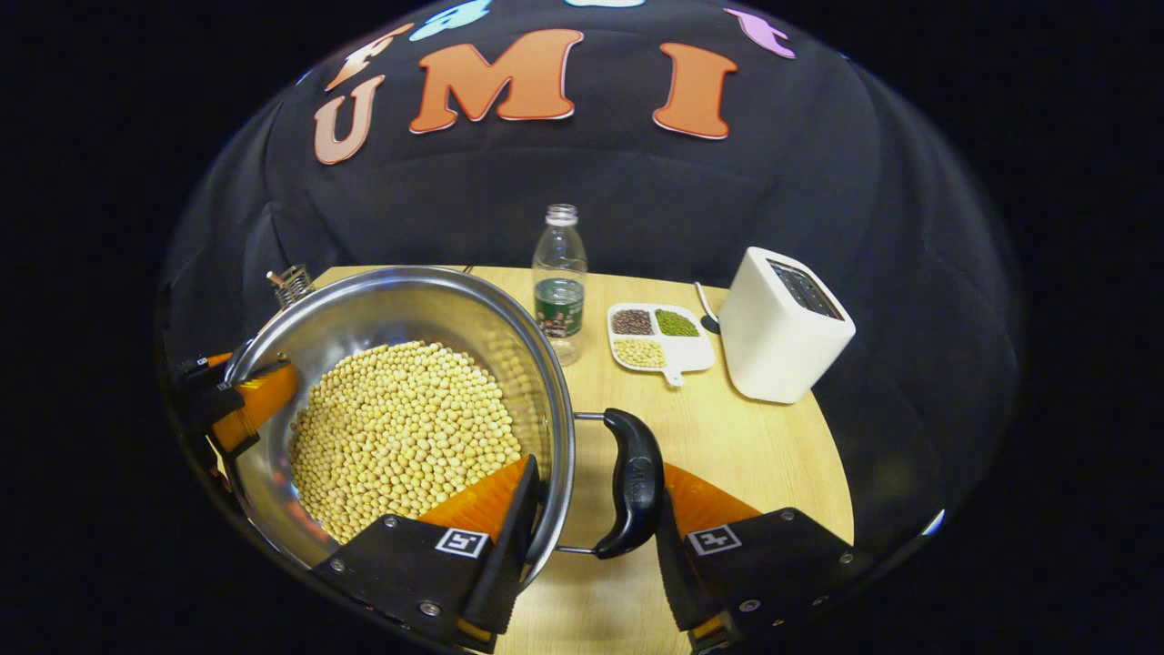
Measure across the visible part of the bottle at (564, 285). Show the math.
Actual size ≈ 5.2 cm
Edges: (534, 285), (584, 285)
Size in pixels = 584 - 534 = 50 px
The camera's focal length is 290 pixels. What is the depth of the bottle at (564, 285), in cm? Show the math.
Depth = focal length * actual size / size in pixels = 290 * 5.2 / 50 = 30.2 cm
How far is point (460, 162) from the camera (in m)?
0.46
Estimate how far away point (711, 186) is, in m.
0.50
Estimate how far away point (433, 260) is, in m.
0.64
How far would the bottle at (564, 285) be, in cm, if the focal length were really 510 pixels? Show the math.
Depth = focal length * actual size / size in pixels = 510 * 5.2 / 50 = 53.0 cm
